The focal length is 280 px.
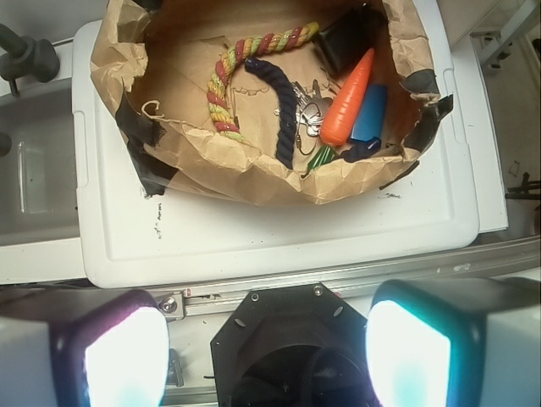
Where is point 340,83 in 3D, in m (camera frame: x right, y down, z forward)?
(0.085, -0.126, 0.279)

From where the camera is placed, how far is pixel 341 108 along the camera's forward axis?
252 mm

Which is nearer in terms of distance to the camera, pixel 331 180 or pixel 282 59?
pixel 331 180

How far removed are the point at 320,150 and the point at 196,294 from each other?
0.614 feet

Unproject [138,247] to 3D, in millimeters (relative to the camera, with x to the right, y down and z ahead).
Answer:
(-120, 40, 279)

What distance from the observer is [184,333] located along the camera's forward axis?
27.7 centimetres

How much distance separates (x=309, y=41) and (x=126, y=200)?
254 mm

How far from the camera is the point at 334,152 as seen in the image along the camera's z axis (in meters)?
0.270

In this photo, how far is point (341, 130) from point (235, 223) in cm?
13.3

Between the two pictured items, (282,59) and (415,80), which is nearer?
(415,80)

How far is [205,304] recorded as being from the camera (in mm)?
277

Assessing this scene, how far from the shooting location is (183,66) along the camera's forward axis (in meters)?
0.289

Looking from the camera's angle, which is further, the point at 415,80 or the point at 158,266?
the point at 158,266

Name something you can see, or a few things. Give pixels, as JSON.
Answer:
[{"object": "crumpled brown paper bag", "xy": [254, 175]}]

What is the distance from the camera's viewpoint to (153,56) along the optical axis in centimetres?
28.6

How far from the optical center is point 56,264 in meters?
0.293

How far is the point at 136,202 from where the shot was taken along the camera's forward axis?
11.06 inches

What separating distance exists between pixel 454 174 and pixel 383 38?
149mm
